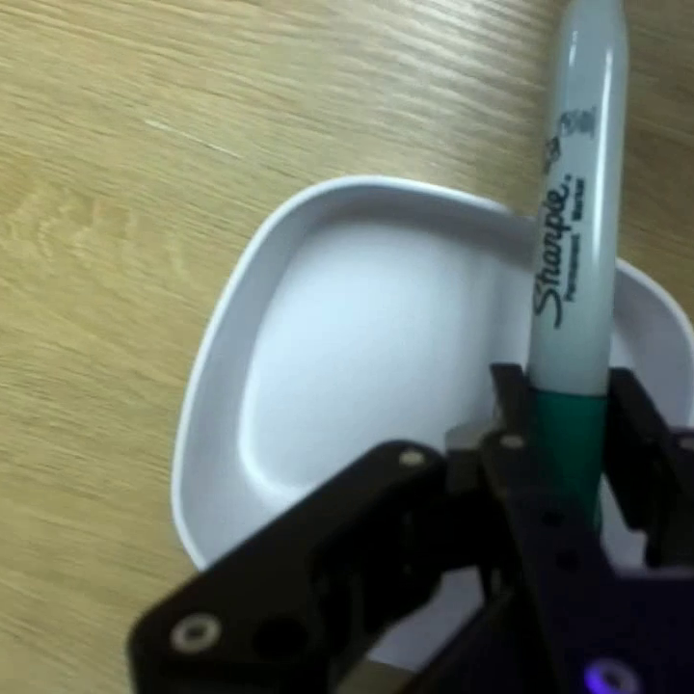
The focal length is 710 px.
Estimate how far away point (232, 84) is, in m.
0.290
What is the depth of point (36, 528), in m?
0.330
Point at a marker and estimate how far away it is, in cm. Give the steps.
Location: (583, 146)
Opposite edges: (535, 257), (615, 262)
Size in pixels = sqrt((615 - 535)**2 + (262 - 257)**2) = 80 px
Real size ~ 1.7 cm
Depth = focal length * real size / size in pixels = 710 * 1.7 / 80 = 15.1 cm
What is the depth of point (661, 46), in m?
0.284
